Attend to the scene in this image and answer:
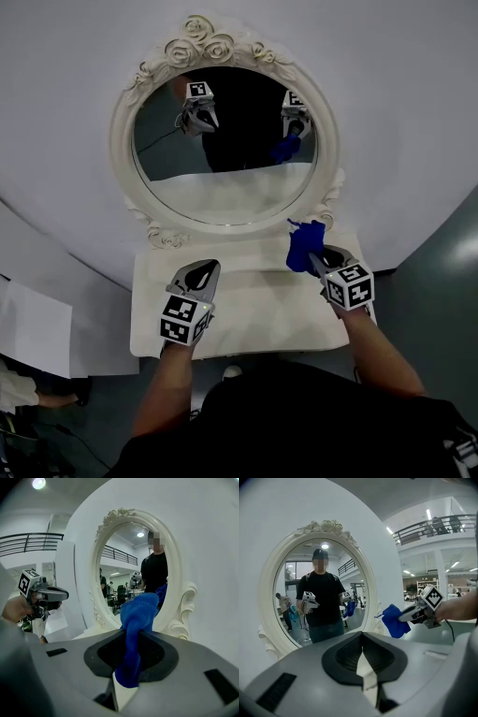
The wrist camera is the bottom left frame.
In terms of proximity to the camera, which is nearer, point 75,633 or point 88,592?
point 88,592

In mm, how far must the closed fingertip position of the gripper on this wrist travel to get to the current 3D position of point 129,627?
14

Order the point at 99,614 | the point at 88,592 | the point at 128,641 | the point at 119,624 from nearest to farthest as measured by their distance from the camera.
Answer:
the point at 128,641
the point at 119,624
the point at 99,614
the point at 88,592

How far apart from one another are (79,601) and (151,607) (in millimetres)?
1091

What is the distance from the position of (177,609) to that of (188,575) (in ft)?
0.361

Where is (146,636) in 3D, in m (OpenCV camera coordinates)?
(0.032, 0.050, 0.078)

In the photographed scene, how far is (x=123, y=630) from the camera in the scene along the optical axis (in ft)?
0.320

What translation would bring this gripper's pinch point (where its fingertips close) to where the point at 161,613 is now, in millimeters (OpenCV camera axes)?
(147, 9, 125)

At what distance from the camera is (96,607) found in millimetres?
522

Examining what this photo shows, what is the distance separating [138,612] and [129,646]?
0.057 metres

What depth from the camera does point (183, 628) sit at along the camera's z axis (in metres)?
0.170

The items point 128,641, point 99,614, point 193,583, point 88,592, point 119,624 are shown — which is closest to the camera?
point 128,641

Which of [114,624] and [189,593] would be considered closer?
[189,593]

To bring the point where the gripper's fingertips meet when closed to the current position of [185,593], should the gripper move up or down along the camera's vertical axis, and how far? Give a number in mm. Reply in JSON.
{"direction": "up", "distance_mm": 61}

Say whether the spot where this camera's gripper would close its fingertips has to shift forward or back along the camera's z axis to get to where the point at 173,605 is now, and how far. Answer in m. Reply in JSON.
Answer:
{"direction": "forward", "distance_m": 0.076}

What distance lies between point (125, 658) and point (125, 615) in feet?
0.240

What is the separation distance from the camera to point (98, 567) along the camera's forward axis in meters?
0.485

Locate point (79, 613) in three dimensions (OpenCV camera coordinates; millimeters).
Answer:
(-589, 236, 997)

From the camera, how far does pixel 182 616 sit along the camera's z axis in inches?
6.63

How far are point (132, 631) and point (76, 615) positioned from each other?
1.100 metres

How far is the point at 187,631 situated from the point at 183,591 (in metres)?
0.147

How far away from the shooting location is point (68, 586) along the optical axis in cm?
86.7

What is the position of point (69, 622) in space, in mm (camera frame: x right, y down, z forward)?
(-714, 342, 877)

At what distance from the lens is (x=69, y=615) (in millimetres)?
882

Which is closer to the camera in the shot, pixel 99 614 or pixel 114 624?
pixel 114 624

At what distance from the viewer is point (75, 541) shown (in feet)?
2.680

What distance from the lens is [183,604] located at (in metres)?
0.158
